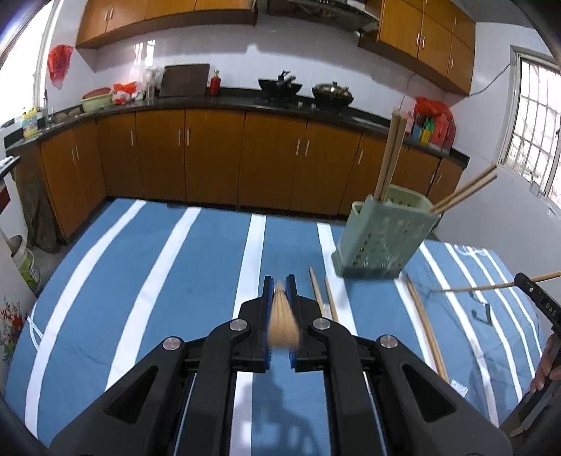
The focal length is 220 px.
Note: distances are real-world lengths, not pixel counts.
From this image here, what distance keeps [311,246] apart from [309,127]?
43.38 inches

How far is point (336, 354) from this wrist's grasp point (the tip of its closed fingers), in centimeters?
7.5

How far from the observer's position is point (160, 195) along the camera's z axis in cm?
144.9

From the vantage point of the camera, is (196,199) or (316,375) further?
(196,199)

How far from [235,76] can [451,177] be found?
2.12m

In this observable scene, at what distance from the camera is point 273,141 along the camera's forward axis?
50.94 inches

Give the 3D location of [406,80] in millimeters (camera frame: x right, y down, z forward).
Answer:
(1235, -1438, 1475)

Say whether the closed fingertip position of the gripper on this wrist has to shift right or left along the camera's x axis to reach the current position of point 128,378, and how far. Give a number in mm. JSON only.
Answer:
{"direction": "left", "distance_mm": 44}

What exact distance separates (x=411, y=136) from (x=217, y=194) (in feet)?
6.06

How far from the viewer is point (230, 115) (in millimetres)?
1171

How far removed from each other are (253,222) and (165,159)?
1227 millimetres

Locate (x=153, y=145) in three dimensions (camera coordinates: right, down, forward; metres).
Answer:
(-0.859, -0.559, 1.210)

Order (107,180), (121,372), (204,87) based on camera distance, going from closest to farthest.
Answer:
(121,372)
(107,180)
(204,87)

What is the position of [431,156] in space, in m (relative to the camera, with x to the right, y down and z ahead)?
(1.234, -0.581, 1.380)

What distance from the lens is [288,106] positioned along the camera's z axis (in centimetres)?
128.0

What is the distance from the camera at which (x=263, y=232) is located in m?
0.40

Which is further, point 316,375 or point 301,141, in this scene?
point 301,141

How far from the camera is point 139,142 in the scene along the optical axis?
1.18 meters

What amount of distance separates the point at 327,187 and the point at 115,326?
4.924 ft

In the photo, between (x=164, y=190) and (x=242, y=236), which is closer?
(x=242, y=236)

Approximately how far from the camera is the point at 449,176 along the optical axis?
148.4cm

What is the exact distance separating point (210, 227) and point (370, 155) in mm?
1363

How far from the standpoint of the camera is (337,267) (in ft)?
1.14

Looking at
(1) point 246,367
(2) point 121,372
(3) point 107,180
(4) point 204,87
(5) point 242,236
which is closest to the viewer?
(1) point 246,367

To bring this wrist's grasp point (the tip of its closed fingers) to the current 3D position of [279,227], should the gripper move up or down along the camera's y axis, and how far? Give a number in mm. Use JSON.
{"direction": "up", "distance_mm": 36}

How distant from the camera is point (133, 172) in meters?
1.30

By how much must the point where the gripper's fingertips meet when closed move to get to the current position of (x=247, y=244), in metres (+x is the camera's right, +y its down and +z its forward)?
(-0.055, -0.007, 0.233)
